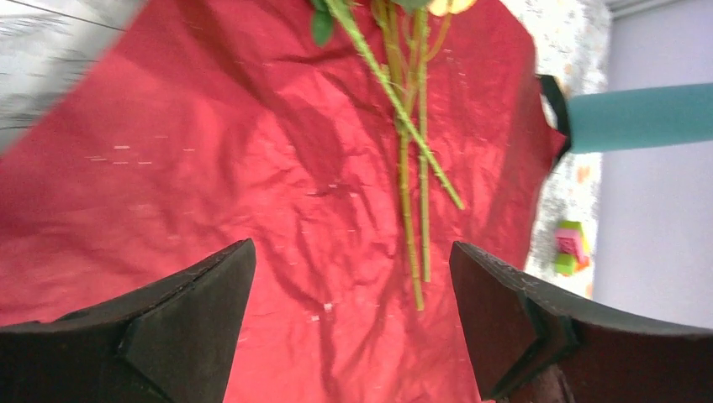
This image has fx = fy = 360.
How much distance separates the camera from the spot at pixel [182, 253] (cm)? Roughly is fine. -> It's roughly 21 cm from the lens.
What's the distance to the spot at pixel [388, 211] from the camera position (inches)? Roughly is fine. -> Roughly 13 in from the viewpoint.
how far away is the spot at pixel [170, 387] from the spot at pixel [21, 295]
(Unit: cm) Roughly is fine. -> approx 14 cm
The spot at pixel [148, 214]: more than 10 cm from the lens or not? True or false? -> True.
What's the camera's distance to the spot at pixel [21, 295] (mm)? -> About 163 mm.
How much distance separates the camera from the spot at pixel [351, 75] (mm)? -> The spot at pixel [351, 75] sits about 302 mm away.
